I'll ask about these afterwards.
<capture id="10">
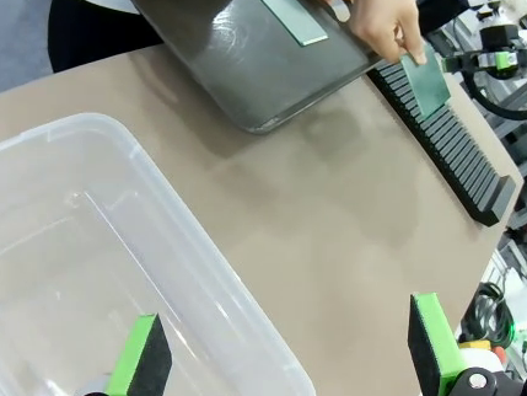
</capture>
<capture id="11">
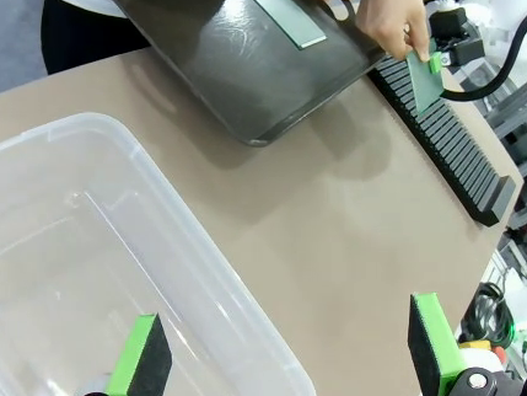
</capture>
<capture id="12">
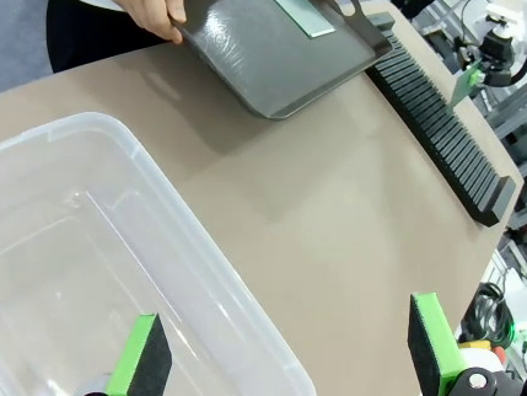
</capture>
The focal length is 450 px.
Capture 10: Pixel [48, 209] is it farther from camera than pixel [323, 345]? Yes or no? no
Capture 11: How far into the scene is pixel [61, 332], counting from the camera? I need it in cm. 38.3 cm
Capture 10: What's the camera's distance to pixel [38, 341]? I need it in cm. 36.3 cm
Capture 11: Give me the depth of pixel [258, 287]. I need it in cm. 58.6 cm
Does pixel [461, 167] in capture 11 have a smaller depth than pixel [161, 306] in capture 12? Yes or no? no
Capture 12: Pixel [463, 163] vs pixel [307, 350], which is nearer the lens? pixel [307, 350]
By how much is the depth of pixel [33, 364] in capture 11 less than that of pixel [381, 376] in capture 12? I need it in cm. 30.2 cm
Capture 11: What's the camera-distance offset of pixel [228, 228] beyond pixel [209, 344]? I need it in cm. 13.0 cm
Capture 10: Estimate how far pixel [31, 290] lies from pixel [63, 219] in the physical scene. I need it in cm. 9.1 cm
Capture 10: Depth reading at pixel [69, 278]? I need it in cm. 41.6 cm
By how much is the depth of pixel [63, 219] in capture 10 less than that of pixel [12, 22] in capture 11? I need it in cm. 89.5 cm
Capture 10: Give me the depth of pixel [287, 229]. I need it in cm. 68.7 cm
